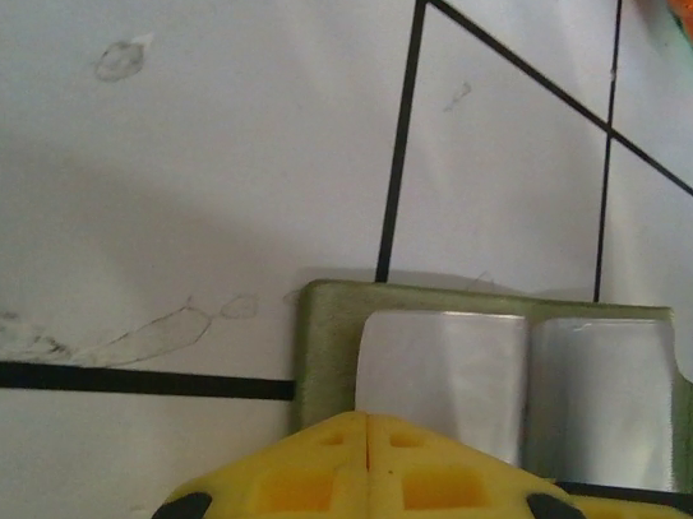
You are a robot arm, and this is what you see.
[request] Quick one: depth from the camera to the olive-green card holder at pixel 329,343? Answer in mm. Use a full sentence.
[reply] Along the camera's viewing axis, the olive-green card holder at pixel 329,343 is 104 millimeters out.
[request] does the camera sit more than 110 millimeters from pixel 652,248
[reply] Yep.
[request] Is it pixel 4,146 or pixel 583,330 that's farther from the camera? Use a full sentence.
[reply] Seen from the camera, of pixel 4,146 and pixel 583,330 the further one is pixel 583,330.
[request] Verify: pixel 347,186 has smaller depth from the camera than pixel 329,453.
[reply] Nope.
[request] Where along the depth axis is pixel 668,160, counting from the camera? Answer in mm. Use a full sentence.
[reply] From the lens, pixel 668,160 is about 215 millimeters away.
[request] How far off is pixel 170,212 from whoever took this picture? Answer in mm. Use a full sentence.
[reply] The estimated depth of pixel 170,212 from the camera is 87 millimeters.
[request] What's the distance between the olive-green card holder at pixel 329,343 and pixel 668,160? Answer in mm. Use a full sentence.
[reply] The olive-green card holder at pixel 329,343 and pixel 668,160 sit about 191 millimeters from each other.
